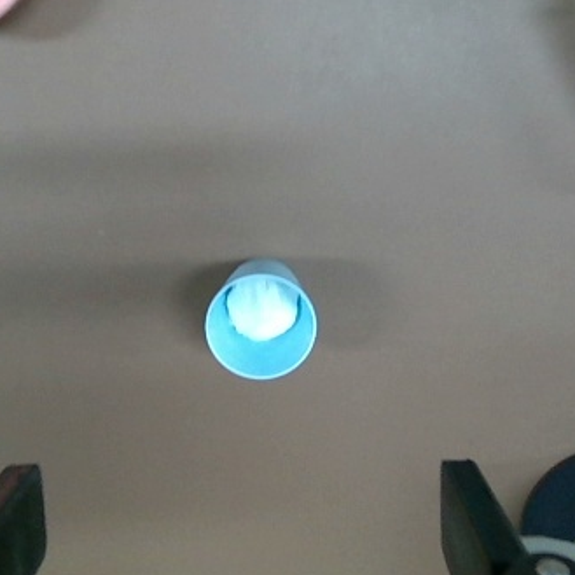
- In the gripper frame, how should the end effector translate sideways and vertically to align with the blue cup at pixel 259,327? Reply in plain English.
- It's 9 millimetres left and 62 millimetres down in the gripper's frame.
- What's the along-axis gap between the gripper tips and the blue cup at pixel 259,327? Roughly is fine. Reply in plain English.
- 358 millimetres or so.
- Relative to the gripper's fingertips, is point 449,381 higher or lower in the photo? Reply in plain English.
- In the photo, point 449,381 appears higher than the gripper's fingertips.
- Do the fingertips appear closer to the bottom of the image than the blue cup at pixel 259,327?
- Yes.
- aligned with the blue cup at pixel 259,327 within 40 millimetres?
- no
